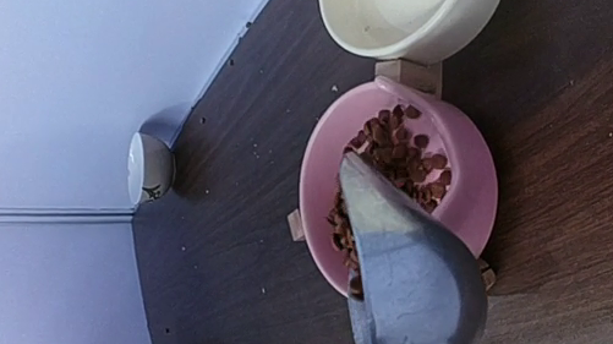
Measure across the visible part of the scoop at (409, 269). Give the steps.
Actual span ≈ 2.9 cm
Endpoints: (361, 273), (477, 264)
Apparent span = √((477 − 361)² + (273 − 264)²) = 116 px
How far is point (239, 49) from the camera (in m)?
0.478
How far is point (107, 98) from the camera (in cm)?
53.8
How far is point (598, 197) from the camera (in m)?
0.189
